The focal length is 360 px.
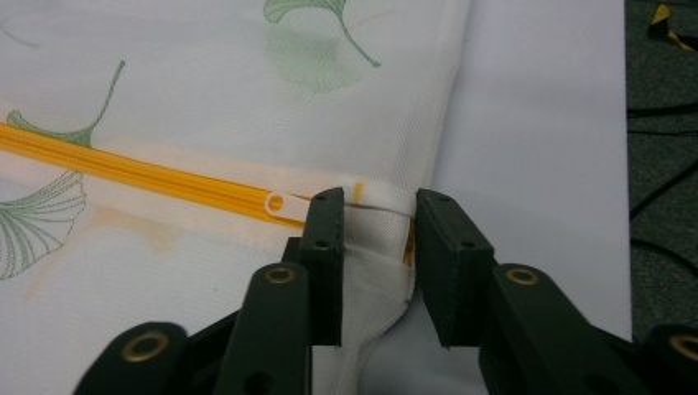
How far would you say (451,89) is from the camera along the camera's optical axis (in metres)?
0.139

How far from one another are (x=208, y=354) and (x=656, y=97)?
1.165 m

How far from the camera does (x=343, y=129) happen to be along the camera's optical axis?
0.121 m

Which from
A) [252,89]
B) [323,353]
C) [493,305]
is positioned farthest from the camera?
[252,89]

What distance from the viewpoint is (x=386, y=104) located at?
12.9 centimetres

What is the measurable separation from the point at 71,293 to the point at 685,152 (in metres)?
1.121

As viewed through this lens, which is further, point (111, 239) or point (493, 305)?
point (111, 239)

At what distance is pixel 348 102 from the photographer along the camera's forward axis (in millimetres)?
128

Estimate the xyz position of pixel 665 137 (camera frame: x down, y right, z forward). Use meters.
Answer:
(-0.141, 0.747, 0.835)

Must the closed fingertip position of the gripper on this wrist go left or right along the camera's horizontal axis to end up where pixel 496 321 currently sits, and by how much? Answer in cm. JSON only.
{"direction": "right", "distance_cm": 1.9}

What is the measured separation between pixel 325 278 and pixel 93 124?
0.125m

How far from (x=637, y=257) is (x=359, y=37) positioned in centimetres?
85.5

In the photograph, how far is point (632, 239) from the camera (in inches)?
29.49

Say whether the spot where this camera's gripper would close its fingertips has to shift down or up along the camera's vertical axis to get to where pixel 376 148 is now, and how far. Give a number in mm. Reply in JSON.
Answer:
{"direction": "up", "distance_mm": 22}

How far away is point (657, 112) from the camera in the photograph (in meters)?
0.862

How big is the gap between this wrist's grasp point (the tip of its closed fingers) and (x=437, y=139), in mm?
40

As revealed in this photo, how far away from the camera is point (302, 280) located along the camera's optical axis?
6.7 cm

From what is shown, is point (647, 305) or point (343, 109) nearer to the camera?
point (343, 109)

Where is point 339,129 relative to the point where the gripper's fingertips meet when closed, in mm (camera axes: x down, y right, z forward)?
(-30, -12, 9)

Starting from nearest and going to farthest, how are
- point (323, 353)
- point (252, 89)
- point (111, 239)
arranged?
point (323, 353) → point (111, 239) → point (252, 89)

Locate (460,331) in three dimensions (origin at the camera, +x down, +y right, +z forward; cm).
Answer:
(2.8, 2.3, 7.4)

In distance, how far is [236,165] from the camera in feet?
0.382

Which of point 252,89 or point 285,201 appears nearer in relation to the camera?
point 285,201

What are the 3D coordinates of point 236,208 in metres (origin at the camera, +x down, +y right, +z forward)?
(0.003, -0.033, 0.106)

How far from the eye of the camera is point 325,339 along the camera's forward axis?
0.076 meters

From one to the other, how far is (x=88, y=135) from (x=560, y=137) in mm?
176
